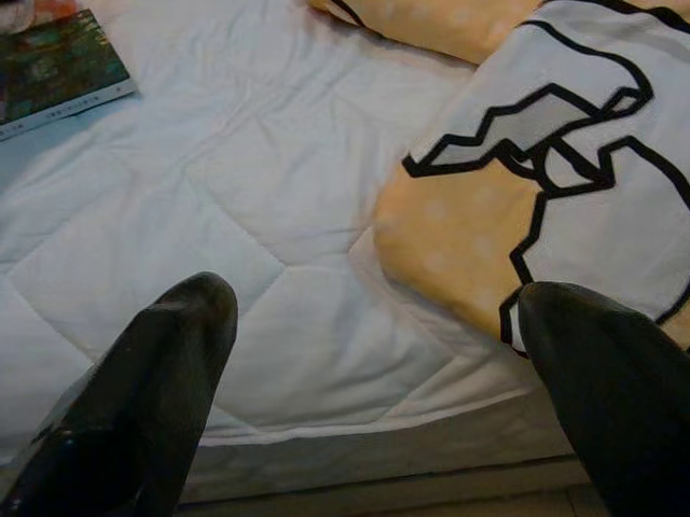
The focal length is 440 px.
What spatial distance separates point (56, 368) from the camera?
0.788ft

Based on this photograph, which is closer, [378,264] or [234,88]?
[378,264]

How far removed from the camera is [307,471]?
0.347 meters

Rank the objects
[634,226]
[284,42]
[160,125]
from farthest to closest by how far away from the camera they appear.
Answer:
[284,42] > [160,125] > [634,226]

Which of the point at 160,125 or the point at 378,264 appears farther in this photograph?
the point at 160,125

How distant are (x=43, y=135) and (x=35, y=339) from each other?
0.143 meters

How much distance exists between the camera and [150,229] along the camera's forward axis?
0.834 feet

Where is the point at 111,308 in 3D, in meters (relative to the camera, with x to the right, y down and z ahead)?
(-0.128, 0.030, 0.242)

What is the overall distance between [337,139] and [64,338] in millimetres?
196

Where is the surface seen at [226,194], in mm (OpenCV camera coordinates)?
(-69, -36, 263)

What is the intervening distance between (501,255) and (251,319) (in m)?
0.140

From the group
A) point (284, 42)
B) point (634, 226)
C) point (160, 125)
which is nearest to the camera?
point (634, 226)

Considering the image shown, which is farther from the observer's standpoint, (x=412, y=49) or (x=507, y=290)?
(x=412, y=49)

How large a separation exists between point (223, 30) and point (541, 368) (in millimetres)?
368

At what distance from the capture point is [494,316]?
23.0 cm

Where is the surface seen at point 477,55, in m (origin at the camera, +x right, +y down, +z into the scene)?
(0.093, -0.136, 0.295)

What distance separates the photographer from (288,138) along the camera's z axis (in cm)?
28.2

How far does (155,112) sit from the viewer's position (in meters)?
0.305

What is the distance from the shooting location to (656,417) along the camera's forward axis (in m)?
0.062

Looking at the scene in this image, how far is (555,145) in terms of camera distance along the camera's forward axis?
231mm

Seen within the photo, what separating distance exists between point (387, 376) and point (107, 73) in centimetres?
29.0

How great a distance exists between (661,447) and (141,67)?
1.252ft

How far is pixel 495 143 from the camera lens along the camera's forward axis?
0.236 meters
